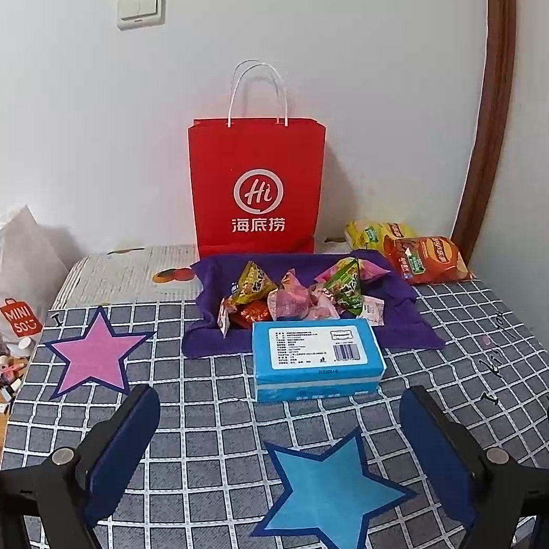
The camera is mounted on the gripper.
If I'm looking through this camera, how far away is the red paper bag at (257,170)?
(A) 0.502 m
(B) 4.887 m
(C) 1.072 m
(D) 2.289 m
A
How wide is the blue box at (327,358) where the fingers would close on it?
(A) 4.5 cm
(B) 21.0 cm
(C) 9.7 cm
C
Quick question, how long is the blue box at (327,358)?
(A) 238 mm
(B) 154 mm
B
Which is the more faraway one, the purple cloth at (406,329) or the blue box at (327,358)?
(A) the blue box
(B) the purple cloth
B
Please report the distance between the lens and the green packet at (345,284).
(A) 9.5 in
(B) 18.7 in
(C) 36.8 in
B
